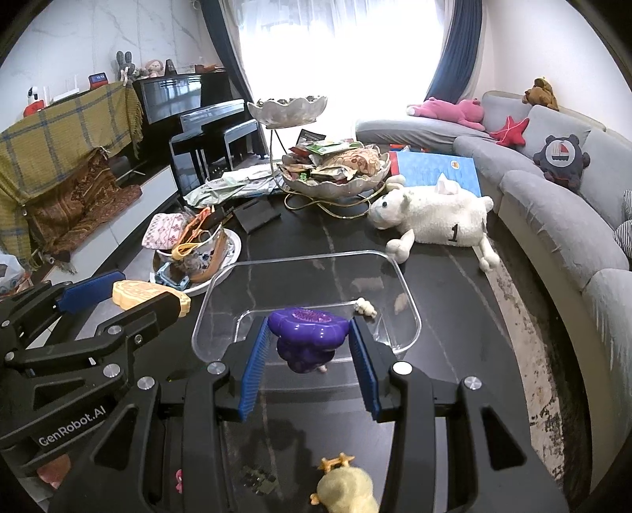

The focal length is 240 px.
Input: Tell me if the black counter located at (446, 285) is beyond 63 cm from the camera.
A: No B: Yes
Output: A
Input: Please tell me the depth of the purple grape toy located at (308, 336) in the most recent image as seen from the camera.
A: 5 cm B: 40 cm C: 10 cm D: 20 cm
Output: C
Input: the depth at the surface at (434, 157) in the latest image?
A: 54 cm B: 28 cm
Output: A
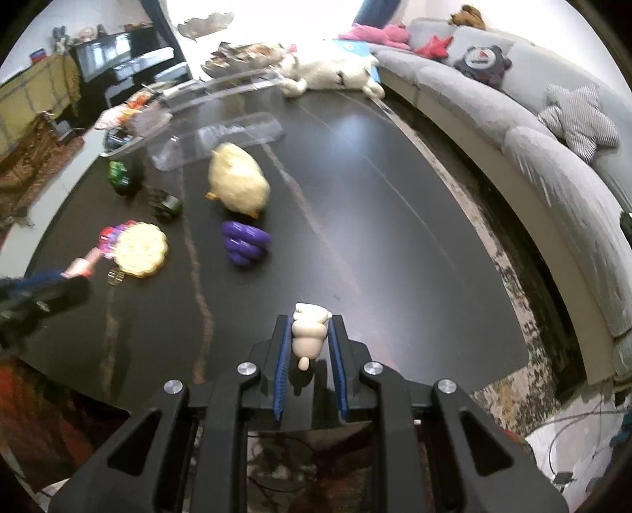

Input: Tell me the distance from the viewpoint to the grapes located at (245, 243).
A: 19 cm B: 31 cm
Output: A
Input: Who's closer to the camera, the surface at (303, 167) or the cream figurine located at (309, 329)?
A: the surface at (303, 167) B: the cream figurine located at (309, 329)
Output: B
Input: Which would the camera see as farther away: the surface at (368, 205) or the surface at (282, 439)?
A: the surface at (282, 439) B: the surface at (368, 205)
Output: A
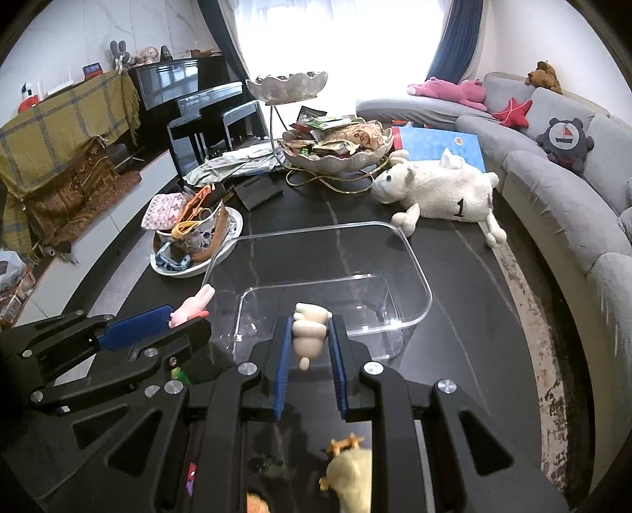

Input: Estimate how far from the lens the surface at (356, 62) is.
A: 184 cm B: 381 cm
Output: A
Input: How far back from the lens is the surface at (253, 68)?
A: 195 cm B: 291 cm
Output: A
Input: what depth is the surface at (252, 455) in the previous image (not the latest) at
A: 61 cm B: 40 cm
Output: B
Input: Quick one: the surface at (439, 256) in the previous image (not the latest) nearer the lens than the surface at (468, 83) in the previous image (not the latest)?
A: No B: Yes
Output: B
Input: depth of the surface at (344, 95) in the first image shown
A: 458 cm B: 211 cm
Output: B
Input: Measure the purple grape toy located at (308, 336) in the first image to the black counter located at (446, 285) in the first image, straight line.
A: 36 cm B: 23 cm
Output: A
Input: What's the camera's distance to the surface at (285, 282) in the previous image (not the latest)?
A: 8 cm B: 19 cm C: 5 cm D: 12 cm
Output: B
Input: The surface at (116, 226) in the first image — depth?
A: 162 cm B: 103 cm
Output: B
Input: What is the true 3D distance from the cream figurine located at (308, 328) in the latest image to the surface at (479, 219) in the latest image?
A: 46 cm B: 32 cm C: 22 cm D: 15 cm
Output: A
